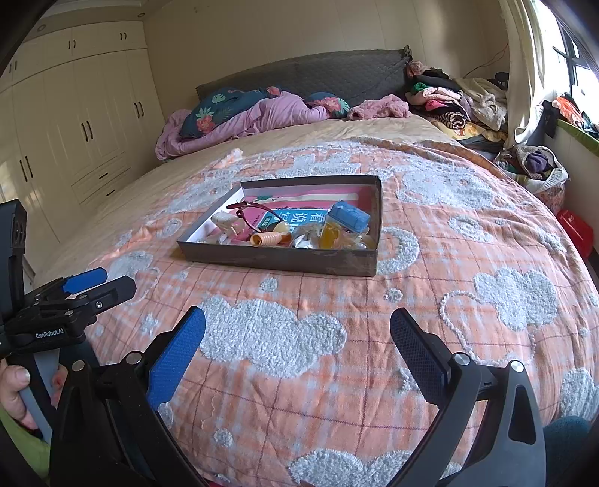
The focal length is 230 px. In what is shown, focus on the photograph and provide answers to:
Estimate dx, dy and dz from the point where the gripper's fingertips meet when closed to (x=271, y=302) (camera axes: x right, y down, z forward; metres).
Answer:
(-0.031, 0.029, 0.130)

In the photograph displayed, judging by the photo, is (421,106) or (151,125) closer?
(421,106)

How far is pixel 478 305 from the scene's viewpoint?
0.18m

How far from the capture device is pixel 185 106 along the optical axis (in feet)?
7.08

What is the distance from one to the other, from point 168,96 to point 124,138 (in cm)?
80.1

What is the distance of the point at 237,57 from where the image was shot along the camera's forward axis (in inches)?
68.68

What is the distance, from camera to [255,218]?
419mm

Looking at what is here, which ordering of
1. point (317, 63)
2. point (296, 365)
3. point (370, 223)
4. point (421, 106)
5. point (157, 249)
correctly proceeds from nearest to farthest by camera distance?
point (296, 365)
point (370, 223)
point (157, 249)
point (421, 106)
point (317, 63)

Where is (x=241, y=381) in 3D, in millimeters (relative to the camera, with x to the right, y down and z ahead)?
(-54, 129, 187)

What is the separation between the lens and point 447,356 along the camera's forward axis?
0.07m

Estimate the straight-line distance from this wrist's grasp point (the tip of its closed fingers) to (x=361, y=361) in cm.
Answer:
10.4

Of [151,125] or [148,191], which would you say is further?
[151,125]

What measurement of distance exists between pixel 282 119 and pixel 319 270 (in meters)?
1.43

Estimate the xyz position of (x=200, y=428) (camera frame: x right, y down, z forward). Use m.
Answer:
(-0.095, 0.178, 0.156)

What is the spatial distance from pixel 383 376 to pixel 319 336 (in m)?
0.08

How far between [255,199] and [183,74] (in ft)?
8.84

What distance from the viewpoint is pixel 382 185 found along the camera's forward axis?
1.464 feet

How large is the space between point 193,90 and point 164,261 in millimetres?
2657

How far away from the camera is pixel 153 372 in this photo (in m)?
0.06

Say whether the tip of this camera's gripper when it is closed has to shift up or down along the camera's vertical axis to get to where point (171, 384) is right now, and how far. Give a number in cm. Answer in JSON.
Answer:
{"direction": "down", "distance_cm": 1.7}

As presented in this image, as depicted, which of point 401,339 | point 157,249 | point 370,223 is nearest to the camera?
point 401,339

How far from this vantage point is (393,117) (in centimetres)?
121.6

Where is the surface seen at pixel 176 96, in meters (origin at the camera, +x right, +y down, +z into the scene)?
(-1.484, -1.827, 2.088)

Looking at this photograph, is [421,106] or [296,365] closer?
[296,365]

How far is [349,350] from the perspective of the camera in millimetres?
197

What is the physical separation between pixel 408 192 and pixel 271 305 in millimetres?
332

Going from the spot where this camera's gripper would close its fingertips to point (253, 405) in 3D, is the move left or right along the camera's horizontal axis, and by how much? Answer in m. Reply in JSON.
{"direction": "left", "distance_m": 0.041}
